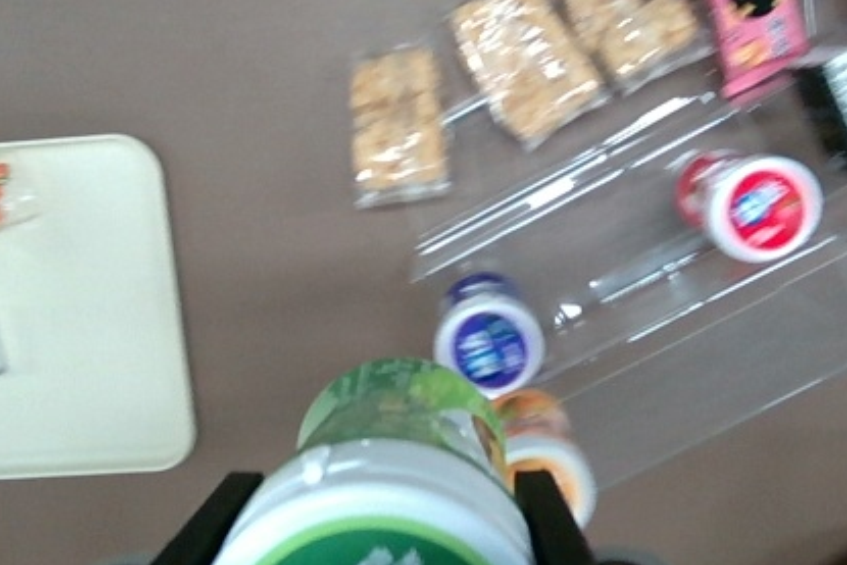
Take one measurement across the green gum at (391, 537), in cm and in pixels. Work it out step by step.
Actual span ≈ 4.5 cm
Edges: (227, 537), (529, 537)
Span in the image = 529 − 227 = 302 px
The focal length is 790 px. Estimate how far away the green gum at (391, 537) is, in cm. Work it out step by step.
Depth = focal length × actual span ÷ span in the image = 790 × 4.5 ÷ 302 = 11.8 cm
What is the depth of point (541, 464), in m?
0.376
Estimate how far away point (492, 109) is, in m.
0.547
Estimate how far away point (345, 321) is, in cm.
60.8
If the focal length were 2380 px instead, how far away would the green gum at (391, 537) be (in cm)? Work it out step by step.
Depth = focal length × actual span ÷ span in the image = 2380 × 4.5 ÷ 302 = 35.5 cm
